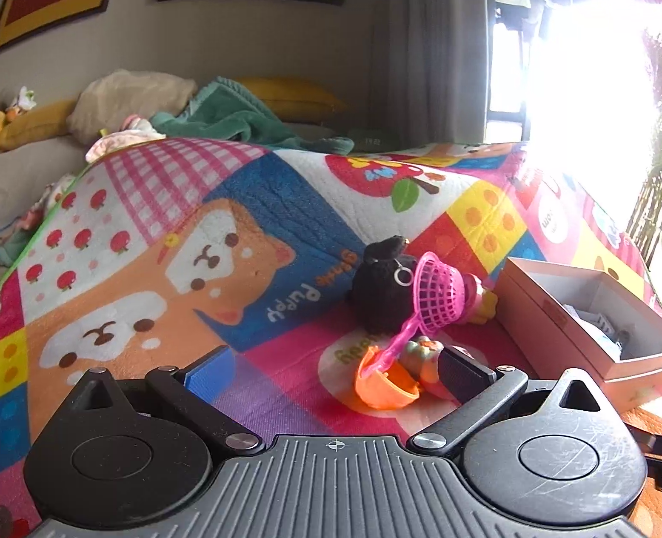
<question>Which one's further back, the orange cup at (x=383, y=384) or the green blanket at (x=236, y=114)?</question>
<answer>That would be the green blanket.</answer>
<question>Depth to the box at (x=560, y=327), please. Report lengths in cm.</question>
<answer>The depth is 22.3 centimetres.</answer>
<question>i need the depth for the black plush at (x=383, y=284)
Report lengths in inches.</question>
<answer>Depth: 10.8 inches.</answer>
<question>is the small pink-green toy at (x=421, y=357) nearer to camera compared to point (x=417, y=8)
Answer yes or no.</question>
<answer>yes</answer>
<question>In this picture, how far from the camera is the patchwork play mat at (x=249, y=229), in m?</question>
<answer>It's about 0.353 metres away.</answer>
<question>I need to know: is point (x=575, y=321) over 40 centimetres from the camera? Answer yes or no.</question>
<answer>no</answer>
